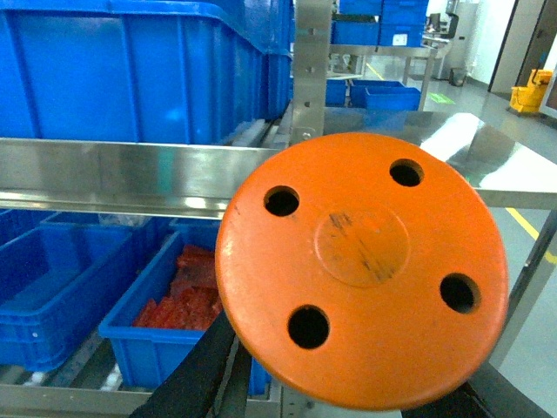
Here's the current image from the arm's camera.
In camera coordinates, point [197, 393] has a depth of 0.064 meters.
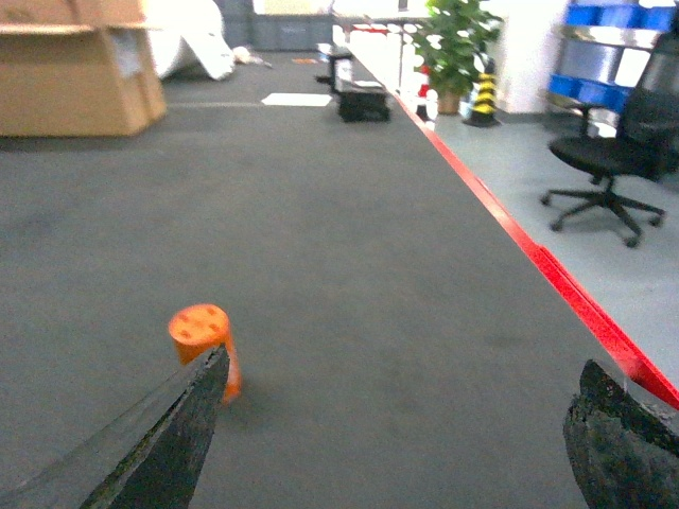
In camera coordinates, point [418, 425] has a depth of 0.362 meters.
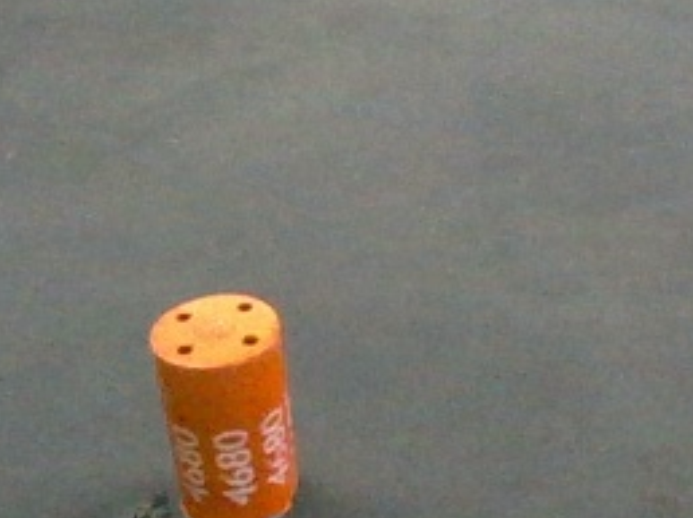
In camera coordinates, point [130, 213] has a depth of 0.660 meters.
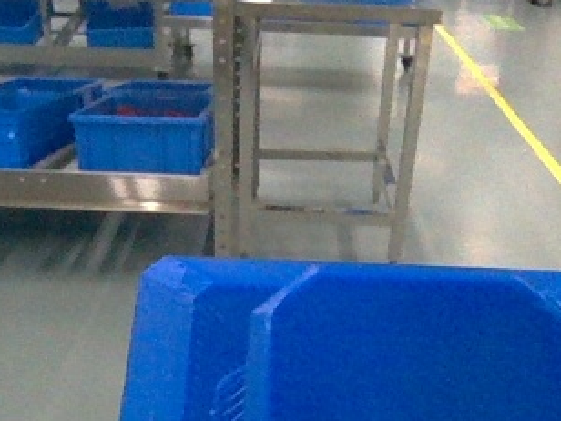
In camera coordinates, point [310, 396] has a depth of 0.060 meters.
